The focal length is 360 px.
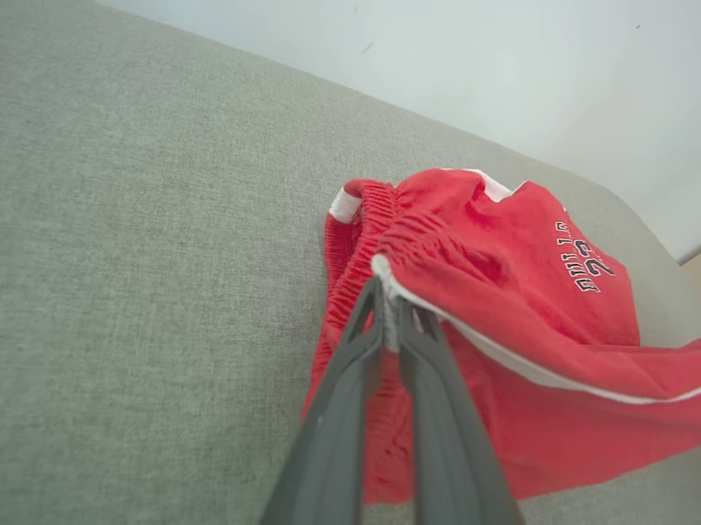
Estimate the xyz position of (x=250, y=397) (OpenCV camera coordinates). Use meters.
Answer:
(-0.039, 0.053, 0.140)

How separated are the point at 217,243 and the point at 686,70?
0.817 metres

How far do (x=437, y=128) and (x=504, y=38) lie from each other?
0.250m

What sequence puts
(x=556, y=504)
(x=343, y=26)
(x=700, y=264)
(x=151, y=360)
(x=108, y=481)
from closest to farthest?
(x=108, y=481), (x=151, y=360), (x=556, y=504), (x=343, y=26), (x=700, y=264)

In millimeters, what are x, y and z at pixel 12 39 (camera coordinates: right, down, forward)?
(-188, -125, 207)

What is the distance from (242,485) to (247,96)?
0.780 ft

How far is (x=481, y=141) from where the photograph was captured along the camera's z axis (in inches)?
15.97

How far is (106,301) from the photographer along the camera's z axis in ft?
0.459

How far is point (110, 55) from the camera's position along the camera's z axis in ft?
0.758

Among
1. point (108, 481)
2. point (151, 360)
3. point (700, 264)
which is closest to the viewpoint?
point (108, 481)

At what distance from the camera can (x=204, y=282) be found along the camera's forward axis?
0.519 feet

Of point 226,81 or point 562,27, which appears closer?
point 226,81

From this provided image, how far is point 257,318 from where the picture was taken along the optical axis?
0.158m

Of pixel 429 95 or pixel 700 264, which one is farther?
pixel 700 264

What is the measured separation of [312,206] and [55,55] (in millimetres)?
168

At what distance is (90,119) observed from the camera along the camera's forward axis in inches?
7.42

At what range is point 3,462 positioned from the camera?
106 millimetres

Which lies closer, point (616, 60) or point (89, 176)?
point (89, 176)

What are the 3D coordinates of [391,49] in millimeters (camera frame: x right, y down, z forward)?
(57, -293, 491)

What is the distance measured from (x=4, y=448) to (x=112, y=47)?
0.238 m

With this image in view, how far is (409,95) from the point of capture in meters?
0.543

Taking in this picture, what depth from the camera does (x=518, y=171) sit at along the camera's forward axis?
38.7 cm

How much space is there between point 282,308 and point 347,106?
0.719 feet
